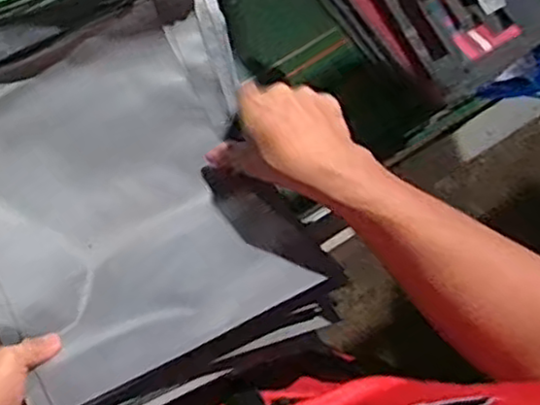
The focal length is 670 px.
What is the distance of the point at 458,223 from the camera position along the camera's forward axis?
52.8 centimetres

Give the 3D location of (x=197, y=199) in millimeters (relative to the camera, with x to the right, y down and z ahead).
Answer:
(-70, -3, 628)

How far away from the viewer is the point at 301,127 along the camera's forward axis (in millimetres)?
551

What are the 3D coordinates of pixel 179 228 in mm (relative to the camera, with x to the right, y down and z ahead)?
(-85, 24, 613)

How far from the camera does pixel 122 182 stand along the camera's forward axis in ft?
2.03

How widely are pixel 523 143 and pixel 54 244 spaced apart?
1556 millimetres

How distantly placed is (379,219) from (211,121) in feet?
0.65

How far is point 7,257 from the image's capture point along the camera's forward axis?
0.54m

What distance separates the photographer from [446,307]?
533 mm

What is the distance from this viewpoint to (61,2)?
59.1 cm

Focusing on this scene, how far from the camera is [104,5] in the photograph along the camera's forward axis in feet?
1.94

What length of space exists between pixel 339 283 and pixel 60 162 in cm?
26.7

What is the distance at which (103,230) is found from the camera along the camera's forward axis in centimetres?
59.9

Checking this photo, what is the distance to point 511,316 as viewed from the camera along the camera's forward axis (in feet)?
1.67

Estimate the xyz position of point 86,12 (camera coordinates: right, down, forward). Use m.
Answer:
(-0.168, -0.176, 0.591)

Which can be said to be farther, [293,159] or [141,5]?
[141,5]

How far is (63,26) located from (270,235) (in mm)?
267

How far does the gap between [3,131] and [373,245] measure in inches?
13.02

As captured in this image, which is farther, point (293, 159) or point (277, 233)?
point (277, 233)

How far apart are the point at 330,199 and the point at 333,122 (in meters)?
0.07
